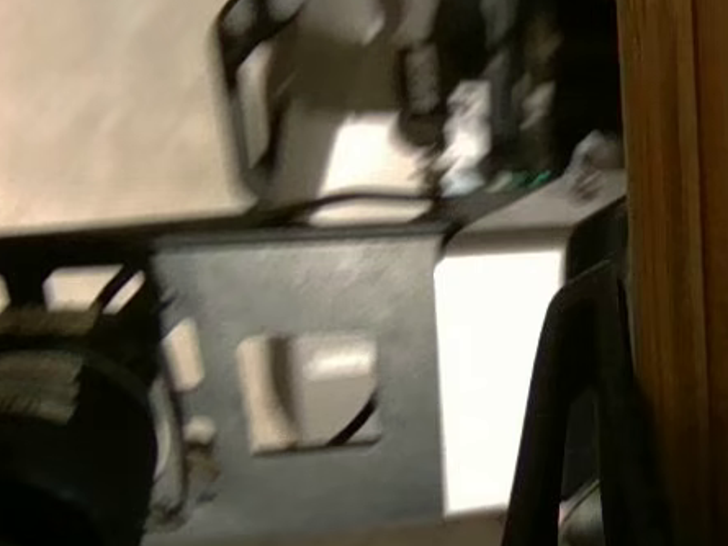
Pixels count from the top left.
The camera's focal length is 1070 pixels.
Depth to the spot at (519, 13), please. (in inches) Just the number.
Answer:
28.0
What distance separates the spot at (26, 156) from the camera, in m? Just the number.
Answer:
1.055
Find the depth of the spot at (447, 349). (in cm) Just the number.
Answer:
45.1
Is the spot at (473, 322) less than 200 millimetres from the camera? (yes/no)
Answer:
no
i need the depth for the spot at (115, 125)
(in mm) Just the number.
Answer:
1039
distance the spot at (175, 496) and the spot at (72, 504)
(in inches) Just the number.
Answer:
4.4
